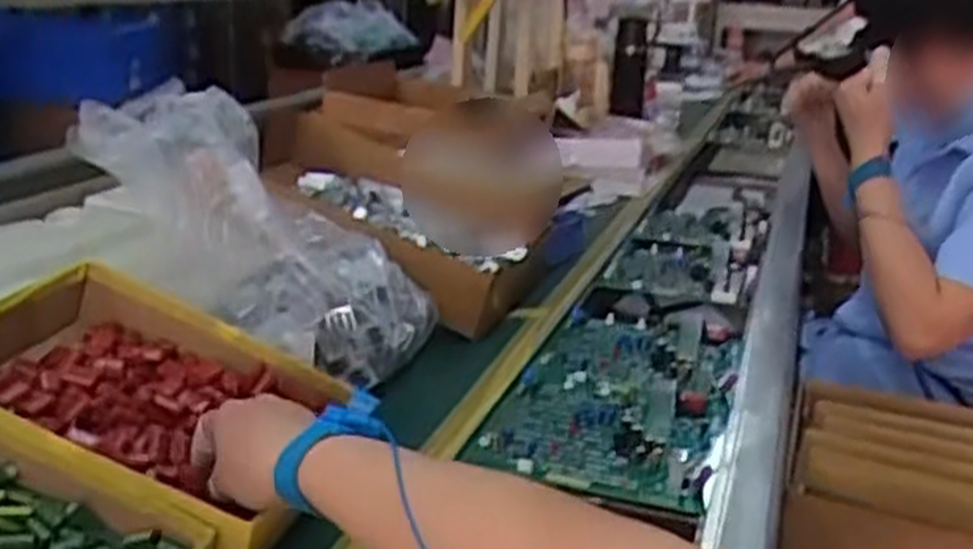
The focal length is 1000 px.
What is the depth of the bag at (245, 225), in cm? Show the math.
Opposite edges: (87, 100), (374, 386)
Real size ≈ 35.7 cm
Size in pixels = √((374 - 87)² + (386 - 100)²) = 405 px
Depth = focal length × real size / size in pixels = 1000 × 35.7 / 405 = 88.1 cm
